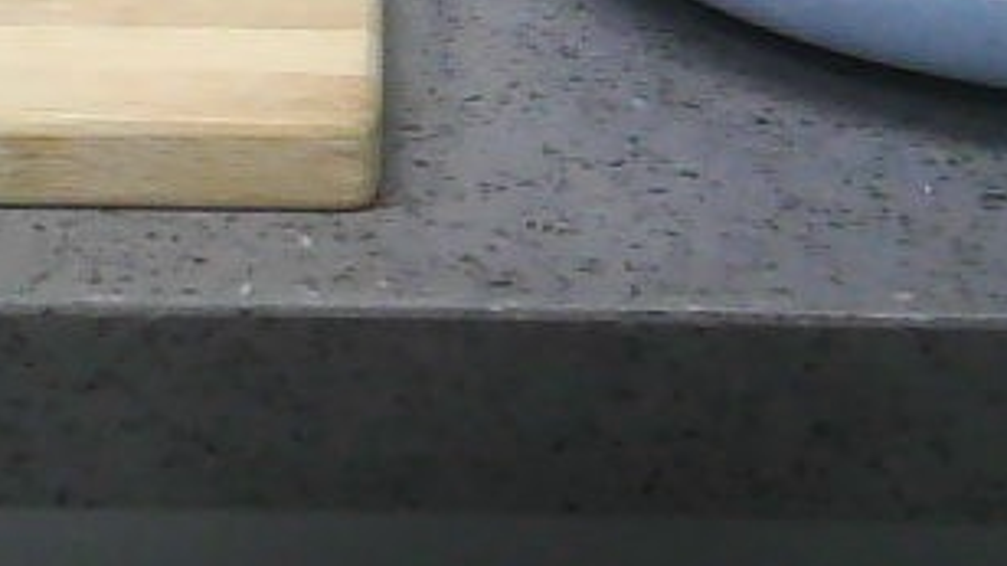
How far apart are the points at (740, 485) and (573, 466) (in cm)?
2.7
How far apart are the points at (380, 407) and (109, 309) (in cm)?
4.4
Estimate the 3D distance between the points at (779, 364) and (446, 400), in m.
0.051
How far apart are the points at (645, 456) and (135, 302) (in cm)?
8.3
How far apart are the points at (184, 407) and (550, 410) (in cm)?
5.7
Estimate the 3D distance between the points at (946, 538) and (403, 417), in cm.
10.6
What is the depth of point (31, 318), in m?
0.245
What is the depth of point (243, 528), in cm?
28.3
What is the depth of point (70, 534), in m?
0.284
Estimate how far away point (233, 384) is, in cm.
24.8
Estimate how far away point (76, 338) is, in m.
0.245
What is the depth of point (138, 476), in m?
0.255
